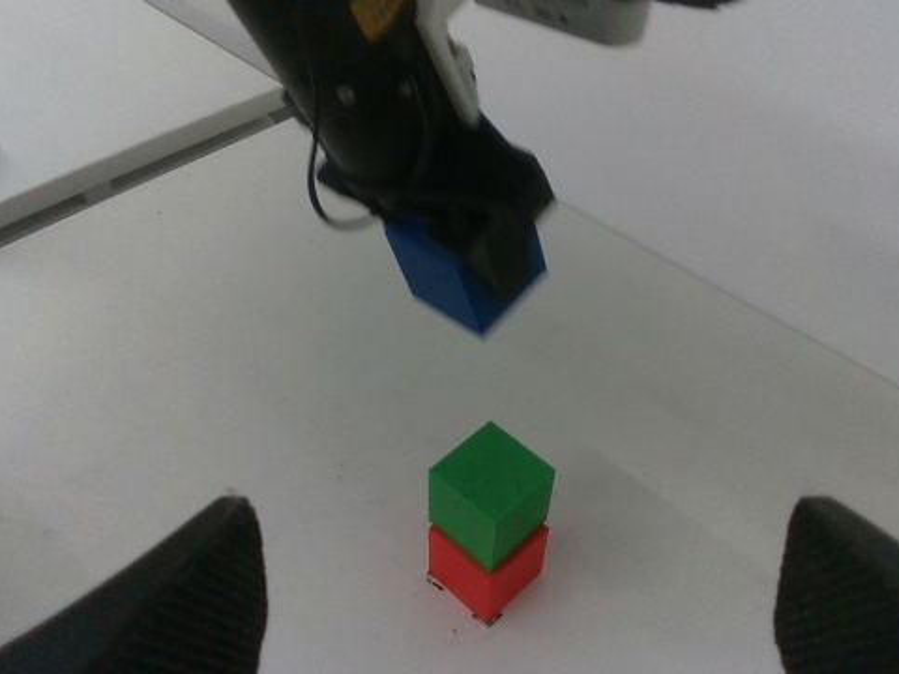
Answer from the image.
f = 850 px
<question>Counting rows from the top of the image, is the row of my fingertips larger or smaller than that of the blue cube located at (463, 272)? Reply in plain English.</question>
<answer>The row number is larger for the fingertips.</answer>
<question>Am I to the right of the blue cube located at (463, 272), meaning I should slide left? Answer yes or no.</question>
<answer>Yes</answer>
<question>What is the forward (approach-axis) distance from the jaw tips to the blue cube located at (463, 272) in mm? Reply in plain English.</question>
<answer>The forward distance from the fingertips along the approach axis to the blue cube located at (463, 272) is 238 mm.</answer>
